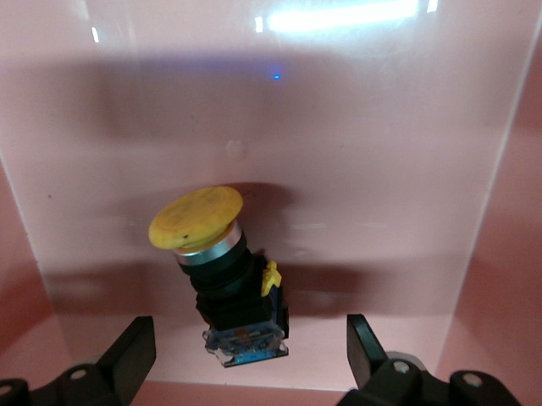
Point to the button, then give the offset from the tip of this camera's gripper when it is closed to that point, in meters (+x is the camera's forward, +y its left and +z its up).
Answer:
[219,271], offset (-0.039, 0.009, 0.034)

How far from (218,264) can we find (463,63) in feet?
0.378

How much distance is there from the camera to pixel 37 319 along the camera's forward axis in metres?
0.174

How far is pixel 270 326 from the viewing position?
0.454 ft

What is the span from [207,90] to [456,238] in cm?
12.3

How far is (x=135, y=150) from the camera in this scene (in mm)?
139

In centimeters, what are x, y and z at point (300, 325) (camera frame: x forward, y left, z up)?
(17.2, -1.4, -6.4)

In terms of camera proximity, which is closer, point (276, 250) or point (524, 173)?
point (524, 173)

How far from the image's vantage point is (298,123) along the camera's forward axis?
0.426 feet

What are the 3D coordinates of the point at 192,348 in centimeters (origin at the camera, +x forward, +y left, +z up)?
(18.5, 4.6, -8.1)

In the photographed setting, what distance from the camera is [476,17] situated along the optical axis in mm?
111

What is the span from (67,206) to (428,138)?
162 millimetres

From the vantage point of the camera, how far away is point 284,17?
0.378ft

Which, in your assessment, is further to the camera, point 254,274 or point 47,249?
point 47,249

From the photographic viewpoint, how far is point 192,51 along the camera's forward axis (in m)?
0.122

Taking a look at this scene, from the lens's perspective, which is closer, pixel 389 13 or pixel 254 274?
pixel 389 13

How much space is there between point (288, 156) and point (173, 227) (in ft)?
0.178

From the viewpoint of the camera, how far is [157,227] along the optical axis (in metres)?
0.117
